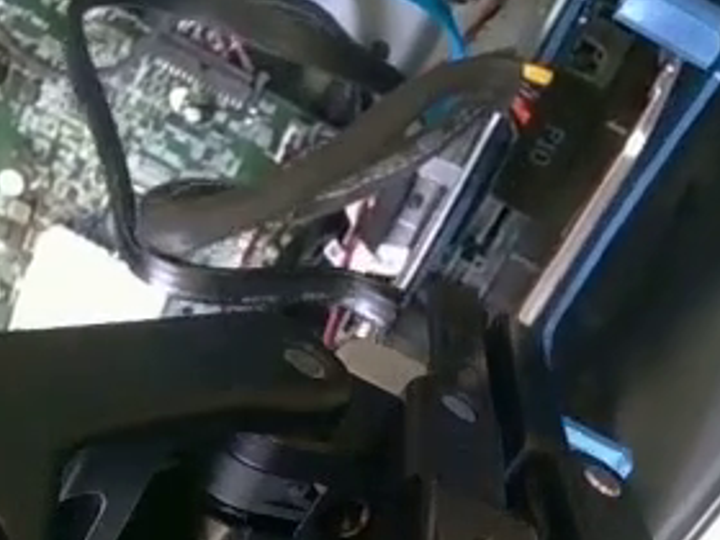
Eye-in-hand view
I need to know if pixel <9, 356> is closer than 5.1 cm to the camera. No.
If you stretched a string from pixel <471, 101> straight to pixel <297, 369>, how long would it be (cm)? 6.5
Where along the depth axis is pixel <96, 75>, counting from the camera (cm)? 31.6
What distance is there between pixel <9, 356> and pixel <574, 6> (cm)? 10.2
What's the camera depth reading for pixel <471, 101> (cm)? 15.9
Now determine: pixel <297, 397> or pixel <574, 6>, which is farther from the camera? pixel <574, 6>
